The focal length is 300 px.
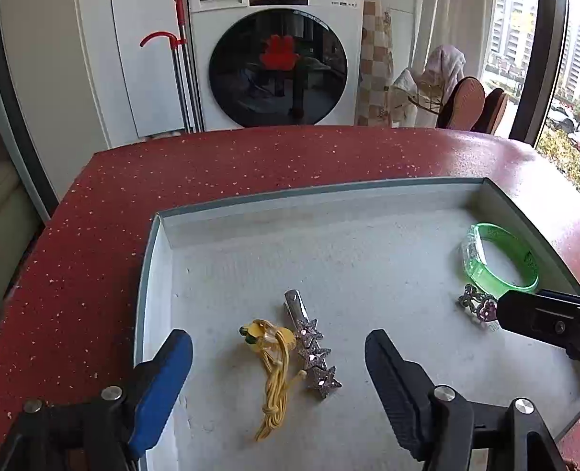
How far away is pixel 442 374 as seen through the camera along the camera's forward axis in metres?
0.137

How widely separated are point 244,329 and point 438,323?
4.62 inches

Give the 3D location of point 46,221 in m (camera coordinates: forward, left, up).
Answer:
(0.784, 0.856, 0.069)

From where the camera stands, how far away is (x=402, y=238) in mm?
216

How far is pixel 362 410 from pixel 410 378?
6.5 centimetres

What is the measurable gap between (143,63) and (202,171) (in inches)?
33.67

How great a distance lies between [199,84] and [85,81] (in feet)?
1.417

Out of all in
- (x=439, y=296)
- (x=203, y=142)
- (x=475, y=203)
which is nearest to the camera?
(x=439, y=296)

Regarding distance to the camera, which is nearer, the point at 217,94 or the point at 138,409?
the point at 138,409

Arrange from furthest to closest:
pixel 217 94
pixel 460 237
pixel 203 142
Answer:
pixel 217 94 > pixel 203 142 > pixel 460 237

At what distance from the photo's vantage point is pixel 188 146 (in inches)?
13.28

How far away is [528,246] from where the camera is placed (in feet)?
0.628

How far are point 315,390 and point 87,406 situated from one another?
0.355ft

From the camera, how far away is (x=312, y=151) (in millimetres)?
326

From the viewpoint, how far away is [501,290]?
16.9 centimetres

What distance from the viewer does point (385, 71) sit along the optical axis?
40.82 inches

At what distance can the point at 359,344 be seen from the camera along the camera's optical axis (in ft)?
0.502

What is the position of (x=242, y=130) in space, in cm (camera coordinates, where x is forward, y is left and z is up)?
(36.7, 6.1, 13.8)

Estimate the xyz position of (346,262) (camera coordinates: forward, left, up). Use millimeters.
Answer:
(197, -38, -18)

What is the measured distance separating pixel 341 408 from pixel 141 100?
112.5cm

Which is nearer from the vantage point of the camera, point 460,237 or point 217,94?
point 460,237

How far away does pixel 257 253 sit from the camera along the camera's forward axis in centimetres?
20.3

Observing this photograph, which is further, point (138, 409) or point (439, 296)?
point (439, 296)
